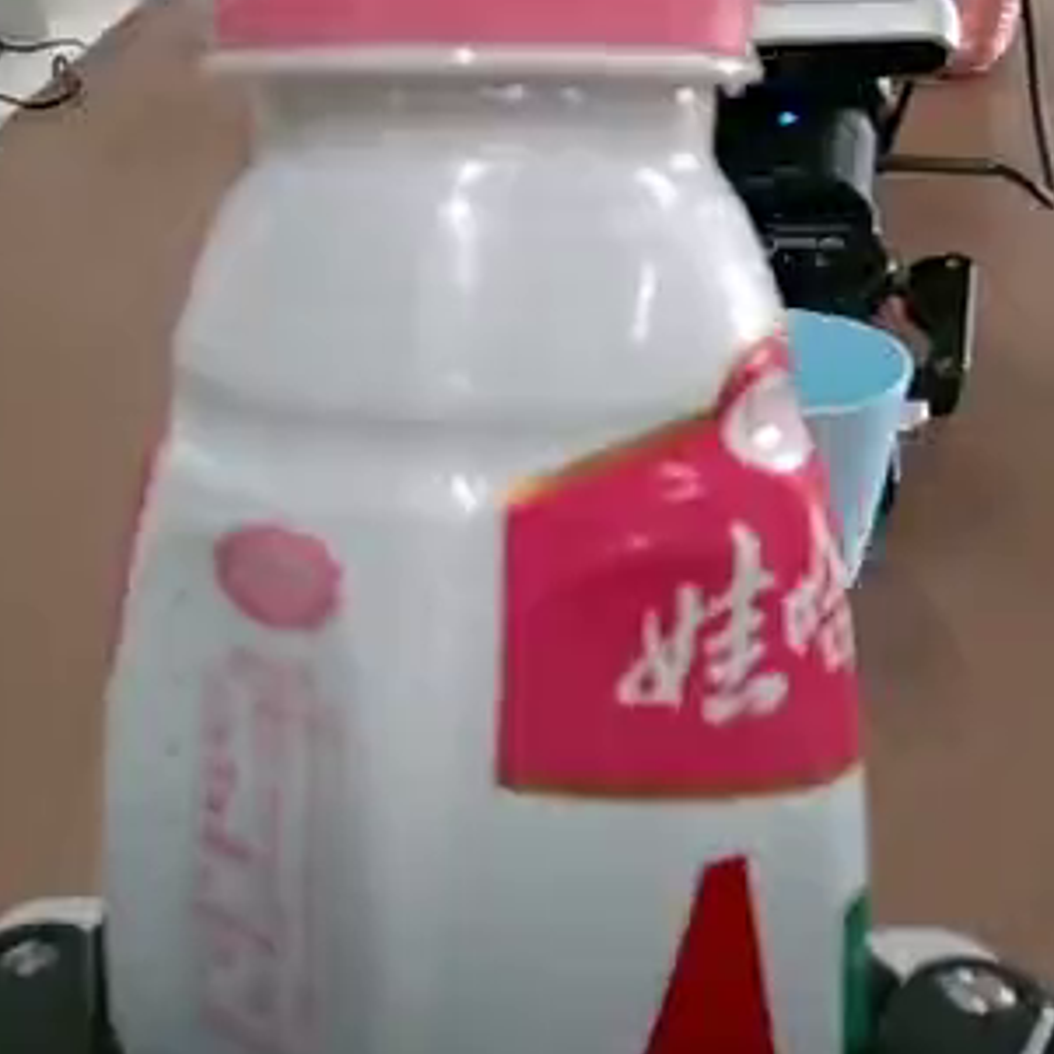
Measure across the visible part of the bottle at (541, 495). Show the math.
True size ≈ 4.7 cm
Edge pixels: (148, 495), (821, 495)
Size in the image = 821 − 148 = 673 px
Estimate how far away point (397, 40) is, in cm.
8.8
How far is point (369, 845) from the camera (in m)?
0.09
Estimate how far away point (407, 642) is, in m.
0.09
